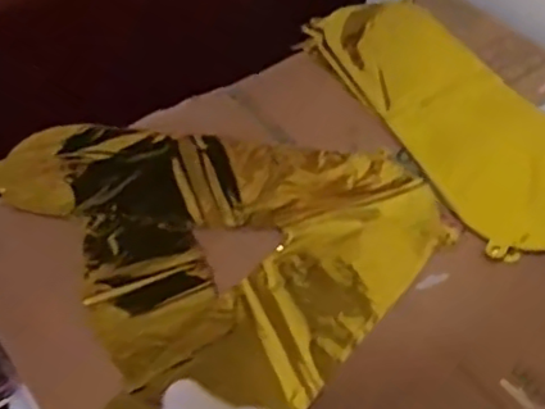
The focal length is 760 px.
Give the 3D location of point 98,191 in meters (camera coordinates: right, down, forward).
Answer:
(-0.153, -0.011, 0.670)

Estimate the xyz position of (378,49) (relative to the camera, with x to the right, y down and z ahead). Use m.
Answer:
(0.109, -0.159, 0.771)

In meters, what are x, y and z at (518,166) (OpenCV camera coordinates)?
(0.212, -0.033, 0.646)

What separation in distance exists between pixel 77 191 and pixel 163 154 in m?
0.082

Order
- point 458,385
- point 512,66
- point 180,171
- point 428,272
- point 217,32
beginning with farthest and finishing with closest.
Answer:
1. point 217,32
2. point 512,66
3. point 180,171
4. point 428,272
5. point 458,385

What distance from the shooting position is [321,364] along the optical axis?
1.792 ft

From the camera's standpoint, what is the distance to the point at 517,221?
1.984ft

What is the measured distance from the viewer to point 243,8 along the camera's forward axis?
1.159 m

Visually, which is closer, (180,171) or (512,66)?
(180,171)

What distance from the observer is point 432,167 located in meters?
0.650

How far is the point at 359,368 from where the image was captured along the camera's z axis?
21.12 inches

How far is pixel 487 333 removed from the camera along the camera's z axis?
0.553m

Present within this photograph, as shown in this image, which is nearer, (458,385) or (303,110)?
(458,385)

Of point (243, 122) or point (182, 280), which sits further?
point (243, 122)

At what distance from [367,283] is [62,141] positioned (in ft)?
1.067

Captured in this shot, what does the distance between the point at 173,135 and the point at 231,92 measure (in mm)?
80

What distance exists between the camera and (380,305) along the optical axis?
1.890ft

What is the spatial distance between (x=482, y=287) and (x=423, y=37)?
0.301 m

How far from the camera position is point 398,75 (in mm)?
746

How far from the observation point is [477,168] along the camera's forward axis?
64.5 centimetres

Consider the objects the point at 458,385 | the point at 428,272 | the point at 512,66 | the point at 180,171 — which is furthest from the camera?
the point at 512,66

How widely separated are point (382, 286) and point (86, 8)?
62.6cm

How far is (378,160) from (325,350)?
18.7 cm
